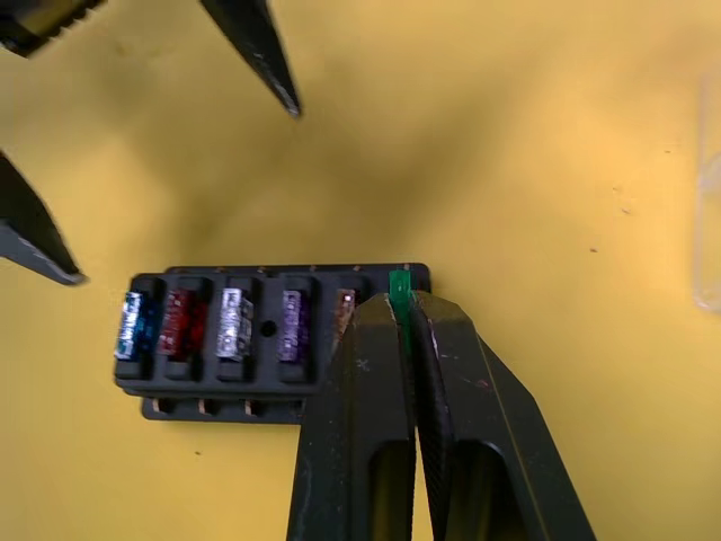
Q1. Point (190, 435) is it farther from camera than point (268, 228)?
A1. Nope

Q2. Give the depth of point (33, 200) relative to the camera. (in inches) A rough figure will do. Say it as you would aloud.
A2. Four inches

Q3. Taking depth into account, what's the distance between point (658, 242) and point (268, 228)? (in inches) A rough figure will do. Say it as you would aloud.
A3. Five inches

Q4. Distance from point (300, 225) to point (190, 435)? (in inches) A rough figure will do. Say it as you would aloud.
A4. Three inches

Q5. Estimate the camera's range to point (469, 244). (in inches) A rough figure will do. Say it as you would aloud.
A5. Six inches

Q6. How much is the distance from point (33, 200) to point (469, 244)? (in inches) A rough figure will do. Say it as you would aloud.
A6. Five inches

Q7. For this image, is point (666, 151) less than 5 inches away from the camera?
A7. Nope

Q8. what depth is point (300, 225) at
(in inches) A rough figure will do. Say it as you would aloud.
A8. Six inches

